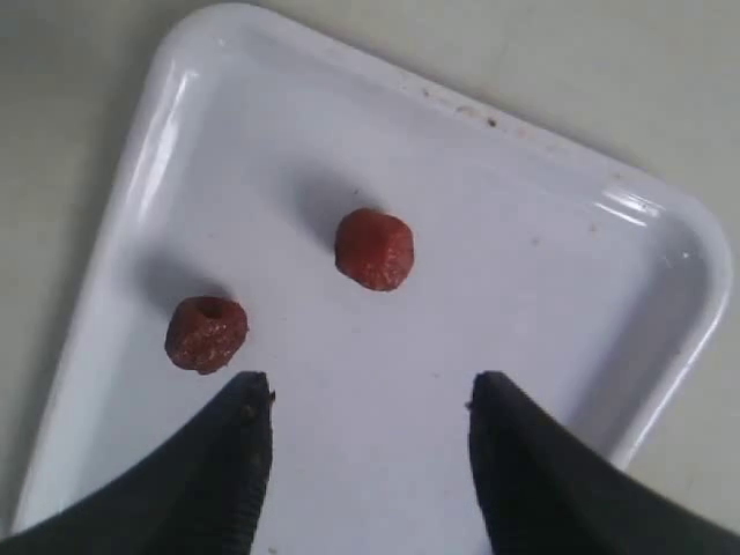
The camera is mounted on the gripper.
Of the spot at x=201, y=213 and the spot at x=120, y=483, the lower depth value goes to the spot at x=120, y=483.
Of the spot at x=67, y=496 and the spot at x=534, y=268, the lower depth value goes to the spot at x=534, y=268.
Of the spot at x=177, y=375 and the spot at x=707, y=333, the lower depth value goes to the spot at x=707, y=333.
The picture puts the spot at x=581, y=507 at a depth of 71 millimetres.
